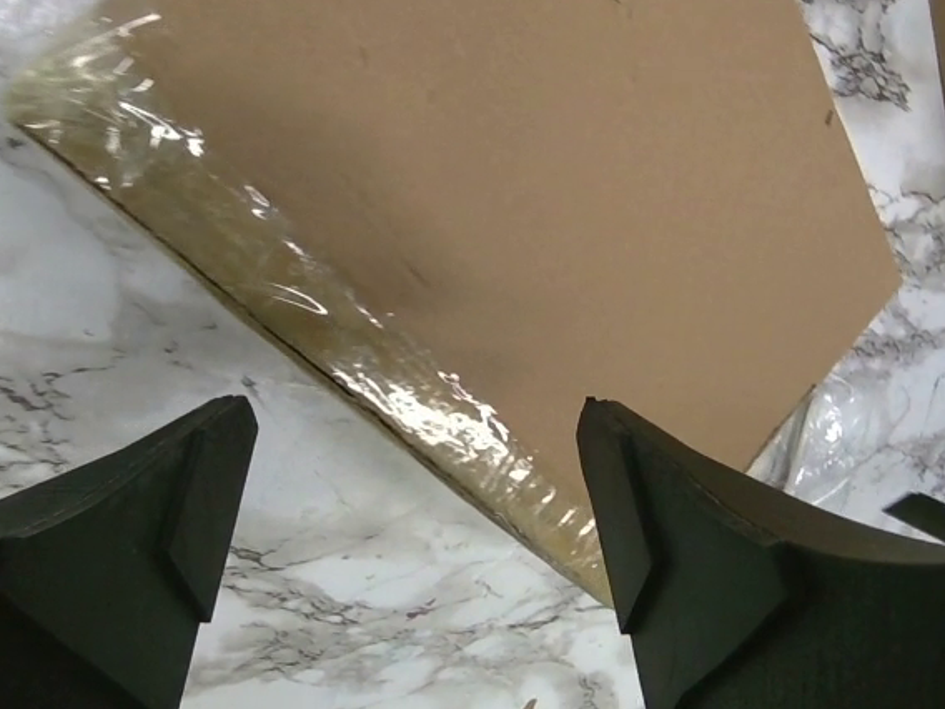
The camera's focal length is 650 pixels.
[request] Do you need to move left to be aligned with the cardboard box at (569, 160)? (yes/no)
[reply] No
[request] If we only count the gripper's forward direction, how far is the cardboard box at (569, 160) from the fingertips? Roughly is fine. Say it as you would aloud.
[reply] Seventy-three millimetres
